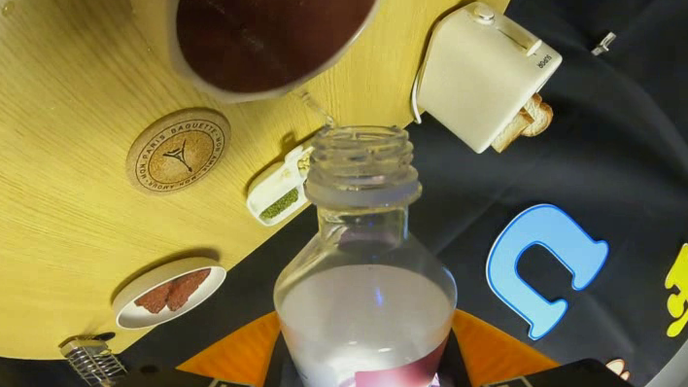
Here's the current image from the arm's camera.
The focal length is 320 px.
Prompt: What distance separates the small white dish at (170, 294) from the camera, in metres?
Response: Somewhere near 0.396 m.

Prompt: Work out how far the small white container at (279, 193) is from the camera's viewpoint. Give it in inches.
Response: The depth is 16.0 in.

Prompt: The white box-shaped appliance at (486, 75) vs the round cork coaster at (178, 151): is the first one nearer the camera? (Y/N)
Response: N

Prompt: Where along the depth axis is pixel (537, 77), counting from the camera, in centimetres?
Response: I'd say 31.2 cm.

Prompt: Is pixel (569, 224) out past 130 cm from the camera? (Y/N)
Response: N

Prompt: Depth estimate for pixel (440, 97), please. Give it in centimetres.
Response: I'd say 45.0 cm.

